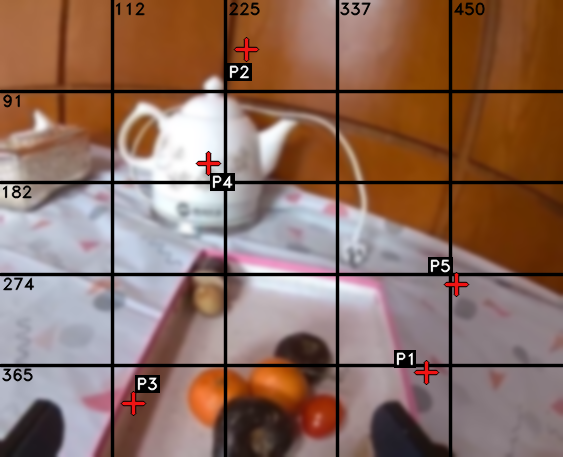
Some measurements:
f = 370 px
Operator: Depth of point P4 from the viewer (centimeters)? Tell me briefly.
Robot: The depth is 43.4 cm.
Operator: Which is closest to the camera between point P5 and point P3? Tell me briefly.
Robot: Point P3, it seems.
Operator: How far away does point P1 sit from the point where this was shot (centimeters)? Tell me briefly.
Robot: Roughly 30.8 cm.
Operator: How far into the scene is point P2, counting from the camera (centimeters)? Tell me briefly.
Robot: Looks like 55.0 cm.
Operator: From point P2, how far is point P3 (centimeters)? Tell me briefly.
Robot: About 53.6 cm, straight-line.
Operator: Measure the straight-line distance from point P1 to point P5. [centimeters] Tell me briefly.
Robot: 21.1 cm
